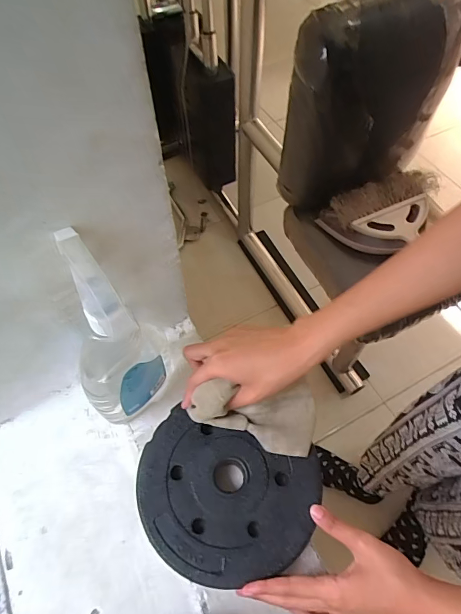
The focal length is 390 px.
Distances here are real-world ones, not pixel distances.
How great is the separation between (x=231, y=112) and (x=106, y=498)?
3.875ft

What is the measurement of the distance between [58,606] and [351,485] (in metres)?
0.69

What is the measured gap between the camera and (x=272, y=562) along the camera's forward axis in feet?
1.13

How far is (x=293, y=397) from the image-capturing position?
1.333 feet

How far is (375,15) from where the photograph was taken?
0.46 meters

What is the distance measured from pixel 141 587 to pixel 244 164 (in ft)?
3.18

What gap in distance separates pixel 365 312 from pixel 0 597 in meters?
0.42

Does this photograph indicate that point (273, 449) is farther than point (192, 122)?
No

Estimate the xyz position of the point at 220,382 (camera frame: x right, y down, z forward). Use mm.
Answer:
(-9, 72, 368)

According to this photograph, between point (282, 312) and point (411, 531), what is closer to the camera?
point (411, 531)

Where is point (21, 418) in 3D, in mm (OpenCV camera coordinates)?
(-233, 124, 436)

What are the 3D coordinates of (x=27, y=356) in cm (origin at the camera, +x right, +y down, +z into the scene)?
(-19.7, 4.8, 37.9)

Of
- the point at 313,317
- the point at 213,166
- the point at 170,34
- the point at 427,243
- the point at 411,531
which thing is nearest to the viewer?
the point at 427,243

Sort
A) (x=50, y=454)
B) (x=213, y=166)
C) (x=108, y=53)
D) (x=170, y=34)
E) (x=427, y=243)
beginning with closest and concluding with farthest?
(x=108, y=53)
(x=427, y=243)
(x=50, y=454)
(x=170, y=34)
(x=213, y=166)

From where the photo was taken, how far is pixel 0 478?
408 mm

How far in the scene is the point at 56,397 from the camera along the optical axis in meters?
0.45

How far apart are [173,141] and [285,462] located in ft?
4.48

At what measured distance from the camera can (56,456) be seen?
41.8cm

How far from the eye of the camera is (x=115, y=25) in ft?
0.68

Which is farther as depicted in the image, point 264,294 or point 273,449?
point 264,294

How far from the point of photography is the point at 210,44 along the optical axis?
943 millimetres

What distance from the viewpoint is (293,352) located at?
352 millimetres

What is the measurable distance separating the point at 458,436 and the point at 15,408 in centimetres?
58.7
